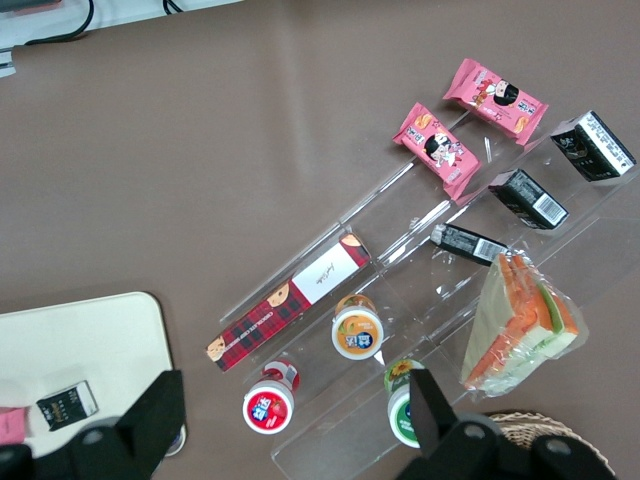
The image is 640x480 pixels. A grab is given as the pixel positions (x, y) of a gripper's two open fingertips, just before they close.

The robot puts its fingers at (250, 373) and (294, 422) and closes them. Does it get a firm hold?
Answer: Yes

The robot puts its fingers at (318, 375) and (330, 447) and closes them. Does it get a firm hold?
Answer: No

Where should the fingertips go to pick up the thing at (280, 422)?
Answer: [[242, 383], [302, 411]]

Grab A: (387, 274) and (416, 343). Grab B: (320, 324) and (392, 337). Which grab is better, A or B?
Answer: B

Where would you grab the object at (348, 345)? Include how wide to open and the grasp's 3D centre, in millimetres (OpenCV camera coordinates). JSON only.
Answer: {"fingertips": [[324, 326], [389, 325]], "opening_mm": 72, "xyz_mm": [37, 97, 435]}

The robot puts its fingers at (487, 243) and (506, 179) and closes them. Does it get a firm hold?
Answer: No

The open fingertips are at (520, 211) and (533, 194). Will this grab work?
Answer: No

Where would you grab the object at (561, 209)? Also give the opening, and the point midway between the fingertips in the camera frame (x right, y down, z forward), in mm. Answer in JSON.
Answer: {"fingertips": [[497, 223], [555, 181]], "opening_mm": 79, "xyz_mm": [231, -43, 438]}

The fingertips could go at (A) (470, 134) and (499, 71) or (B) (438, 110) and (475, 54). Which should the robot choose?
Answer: A

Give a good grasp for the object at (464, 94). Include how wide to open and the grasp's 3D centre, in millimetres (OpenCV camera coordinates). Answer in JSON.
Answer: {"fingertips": [[477, 136], [505, 77]], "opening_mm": 85, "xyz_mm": [221, -177, 508]}

